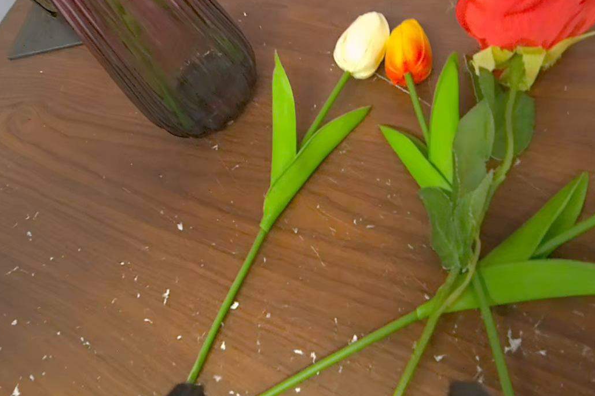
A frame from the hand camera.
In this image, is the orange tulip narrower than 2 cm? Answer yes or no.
No.

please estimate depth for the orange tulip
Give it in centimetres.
27.5 cm.

